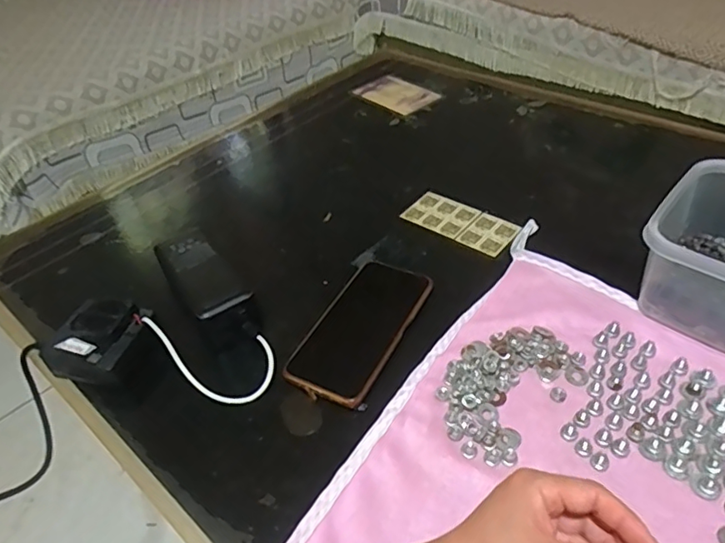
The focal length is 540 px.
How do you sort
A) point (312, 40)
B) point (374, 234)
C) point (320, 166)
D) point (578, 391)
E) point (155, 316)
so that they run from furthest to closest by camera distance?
point (312, 40), point (320, 166), point (374, 234), point (155, 316), point (578, 391)

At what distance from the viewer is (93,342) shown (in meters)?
0.472

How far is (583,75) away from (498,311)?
0.931 metres

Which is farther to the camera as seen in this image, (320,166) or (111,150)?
(111,150)

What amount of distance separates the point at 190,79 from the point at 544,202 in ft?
3.190

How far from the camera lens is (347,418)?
1.434 ft

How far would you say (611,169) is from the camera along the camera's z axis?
2.167 feet

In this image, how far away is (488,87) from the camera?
0.858 meters

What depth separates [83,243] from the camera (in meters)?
0.621

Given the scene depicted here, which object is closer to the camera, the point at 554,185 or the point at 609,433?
the point at 609,433

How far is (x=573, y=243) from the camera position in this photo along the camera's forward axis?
1.877 ft

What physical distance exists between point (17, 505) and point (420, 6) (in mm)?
1395

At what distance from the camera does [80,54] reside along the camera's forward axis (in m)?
1.184

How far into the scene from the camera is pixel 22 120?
1025 mm

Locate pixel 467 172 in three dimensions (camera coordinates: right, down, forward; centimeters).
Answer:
(13.3, -12.6, 68.8)

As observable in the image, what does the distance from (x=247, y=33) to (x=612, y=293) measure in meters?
1.171

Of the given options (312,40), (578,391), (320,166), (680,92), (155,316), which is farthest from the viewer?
(312,40)

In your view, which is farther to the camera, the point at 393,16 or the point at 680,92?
the point at 393,16

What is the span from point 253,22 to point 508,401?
1250mm

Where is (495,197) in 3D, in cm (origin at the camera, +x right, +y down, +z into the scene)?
(15.7, -8.7, 63.8)

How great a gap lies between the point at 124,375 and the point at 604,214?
0.520 metres

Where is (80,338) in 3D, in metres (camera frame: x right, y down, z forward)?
(-0.246, 0.059, 0.471)

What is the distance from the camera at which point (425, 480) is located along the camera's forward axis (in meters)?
0.393
